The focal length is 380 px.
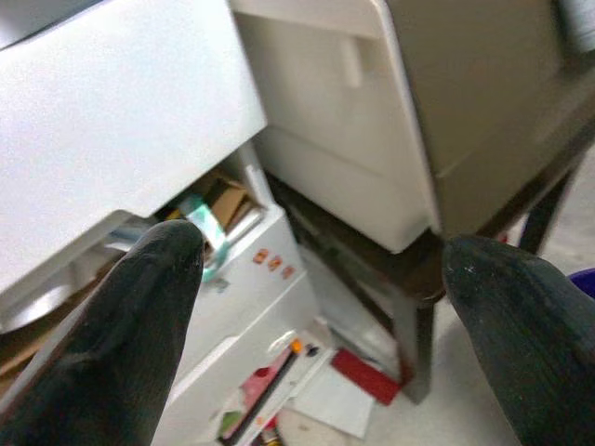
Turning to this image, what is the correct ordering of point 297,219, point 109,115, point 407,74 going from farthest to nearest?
point 297,219
point 109,115
point 407,74

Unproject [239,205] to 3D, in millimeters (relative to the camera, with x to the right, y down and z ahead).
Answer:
(-76, -20, 454)

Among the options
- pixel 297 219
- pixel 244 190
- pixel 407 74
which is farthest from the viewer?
pixel 297 219

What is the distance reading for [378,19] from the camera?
0.188 metres

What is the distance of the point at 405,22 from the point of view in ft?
0.652

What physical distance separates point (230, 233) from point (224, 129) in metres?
0.148

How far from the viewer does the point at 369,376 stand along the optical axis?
79.8cm

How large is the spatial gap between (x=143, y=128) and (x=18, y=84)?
0.269ft

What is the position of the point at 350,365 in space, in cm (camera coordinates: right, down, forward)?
(10.7, 31.5, 82.1)

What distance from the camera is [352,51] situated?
0.216m

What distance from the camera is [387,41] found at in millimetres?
192

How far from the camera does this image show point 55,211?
0.900 feet

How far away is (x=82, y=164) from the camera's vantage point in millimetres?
271

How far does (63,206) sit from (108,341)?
0.266m

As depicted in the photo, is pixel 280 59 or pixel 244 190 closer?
pixel 280 59

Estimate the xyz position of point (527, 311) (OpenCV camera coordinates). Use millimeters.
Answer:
(41, 16, 67)

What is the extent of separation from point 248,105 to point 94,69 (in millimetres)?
133

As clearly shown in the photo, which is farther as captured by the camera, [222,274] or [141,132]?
[222,274]

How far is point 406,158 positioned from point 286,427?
2.430 ft

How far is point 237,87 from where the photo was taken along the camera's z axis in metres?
0.329

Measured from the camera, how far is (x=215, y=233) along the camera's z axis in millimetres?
417

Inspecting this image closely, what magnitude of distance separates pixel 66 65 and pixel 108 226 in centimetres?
12.7
